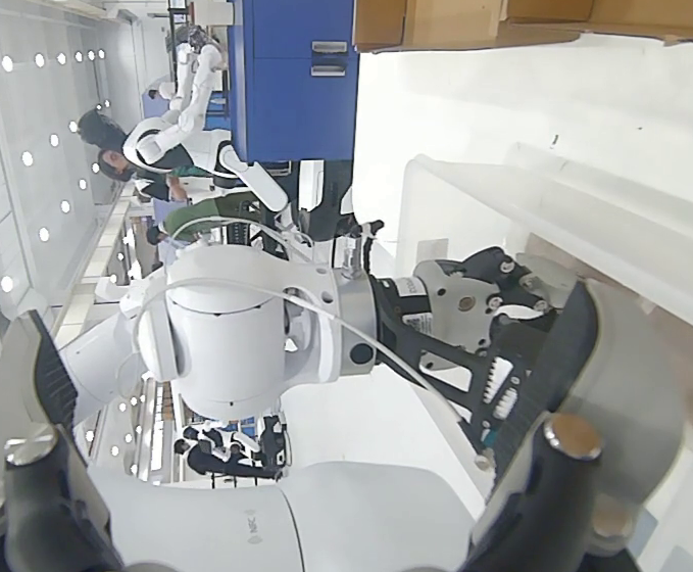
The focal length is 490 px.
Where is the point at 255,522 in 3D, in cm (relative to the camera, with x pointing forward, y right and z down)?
(47.0, -8.3, 23.0)

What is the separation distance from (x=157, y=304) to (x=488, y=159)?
0.338 metres

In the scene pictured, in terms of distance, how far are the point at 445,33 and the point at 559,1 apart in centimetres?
20.5

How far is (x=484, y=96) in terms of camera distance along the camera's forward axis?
0.479 m

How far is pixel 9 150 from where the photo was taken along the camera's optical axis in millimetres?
5834

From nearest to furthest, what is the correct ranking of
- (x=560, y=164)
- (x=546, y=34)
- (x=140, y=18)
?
(x=546, y=34), (x=560, y=164), (x=140, y=18)

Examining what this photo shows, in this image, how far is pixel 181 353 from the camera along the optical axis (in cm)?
30.2

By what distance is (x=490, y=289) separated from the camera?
338mm

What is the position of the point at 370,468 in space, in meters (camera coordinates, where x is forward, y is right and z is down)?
(0.569, 0.033, 0.206)

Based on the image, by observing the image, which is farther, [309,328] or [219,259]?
[309,328]

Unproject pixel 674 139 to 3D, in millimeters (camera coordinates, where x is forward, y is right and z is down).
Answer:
(310, 194, -87)

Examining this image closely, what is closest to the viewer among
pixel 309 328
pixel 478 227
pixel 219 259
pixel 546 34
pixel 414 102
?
pixel 219 259

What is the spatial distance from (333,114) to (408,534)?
128.5 centimetres

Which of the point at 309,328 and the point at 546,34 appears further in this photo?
the point at 546,34

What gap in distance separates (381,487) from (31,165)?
7528mm

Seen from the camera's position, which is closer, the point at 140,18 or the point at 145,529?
the point at 145,529

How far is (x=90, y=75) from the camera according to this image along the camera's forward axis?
690.7 centimetres

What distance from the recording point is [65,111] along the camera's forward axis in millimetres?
6842

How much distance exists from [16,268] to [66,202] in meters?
1.528

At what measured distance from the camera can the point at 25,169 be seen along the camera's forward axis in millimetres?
6169

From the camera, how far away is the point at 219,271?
0.288 m

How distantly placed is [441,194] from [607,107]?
0.448 ft

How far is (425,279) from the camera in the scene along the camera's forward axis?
1.106 ft
